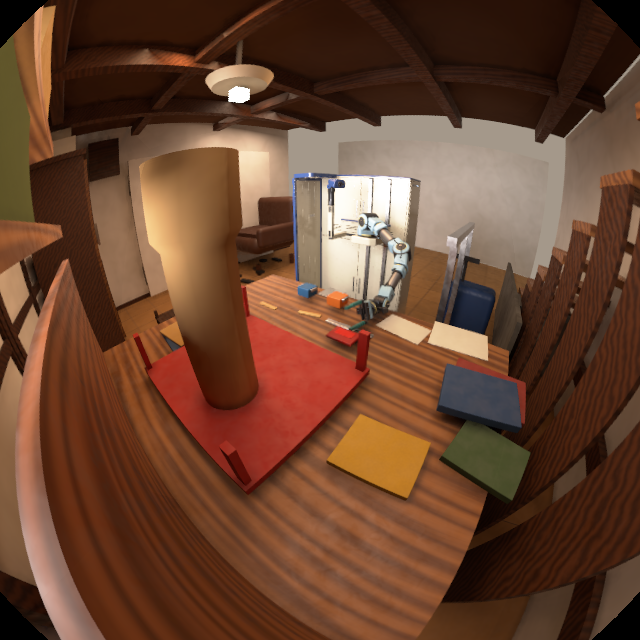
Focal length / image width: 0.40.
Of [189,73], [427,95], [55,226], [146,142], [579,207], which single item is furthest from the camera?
[146,142]

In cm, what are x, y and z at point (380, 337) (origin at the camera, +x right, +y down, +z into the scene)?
(25.7, 7.4, 105.0)

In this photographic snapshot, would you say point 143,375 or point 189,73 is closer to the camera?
point 143,375

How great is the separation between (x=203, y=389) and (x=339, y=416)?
39.6 centimetres

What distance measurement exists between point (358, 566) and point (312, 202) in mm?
2078

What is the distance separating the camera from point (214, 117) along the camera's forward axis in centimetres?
275.9

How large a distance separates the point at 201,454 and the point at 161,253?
1.682ft

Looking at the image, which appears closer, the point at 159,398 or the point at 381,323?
the point at 159,398

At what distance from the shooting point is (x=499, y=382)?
684mm

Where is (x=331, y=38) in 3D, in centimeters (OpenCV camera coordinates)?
(8.6, -210.9, 103.7)

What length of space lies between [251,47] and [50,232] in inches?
81.09

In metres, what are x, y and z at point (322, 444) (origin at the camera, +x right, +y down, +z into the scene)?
(0.007, 0.329, 0.613)

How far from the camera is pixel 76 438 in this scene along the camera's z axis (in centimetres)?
14.4

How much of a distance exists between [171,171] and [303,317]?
91.8cm

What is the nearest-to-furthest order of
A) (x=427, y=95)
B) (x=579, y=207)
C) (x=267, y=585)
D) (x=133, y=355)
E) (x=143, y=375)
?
(x=267, y=585) → (x=143, y=375) → (x=133, y=355) → (x=579, y=207) → (x=427, y=95)

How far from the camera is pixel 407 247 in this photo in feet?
4.184

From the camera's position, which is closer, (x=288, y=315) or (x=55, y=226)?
(x=55, y=226)

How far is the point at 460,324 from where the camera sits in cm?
230.1

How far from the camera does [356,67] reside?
1.521 m

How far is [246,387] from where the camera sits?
661 millimetres

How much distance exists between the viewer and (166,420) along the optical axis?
0.644 metres

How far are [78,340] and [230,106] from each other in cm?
338.9

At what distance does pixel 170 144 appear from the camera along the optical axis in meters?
2.710
